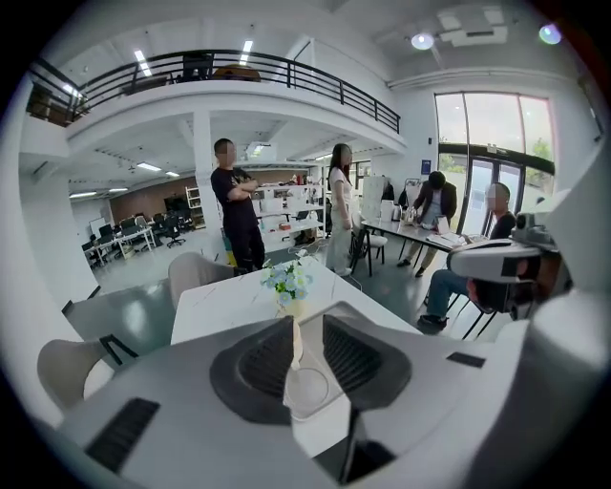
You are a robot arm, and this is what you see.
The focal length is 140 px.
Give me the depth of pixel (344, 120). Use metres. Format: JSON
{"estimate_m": 2.3}
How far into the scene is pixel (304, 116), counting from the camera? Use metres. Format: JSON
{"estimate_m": 1.9}
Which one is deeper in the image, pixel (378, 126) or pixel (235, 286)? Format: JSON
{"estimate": "pixel (378, 126)"}
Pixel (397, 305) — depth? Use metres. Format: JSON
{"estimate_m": 1.4}
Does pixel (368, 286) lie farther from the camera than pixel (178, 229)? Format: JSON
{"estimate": false}
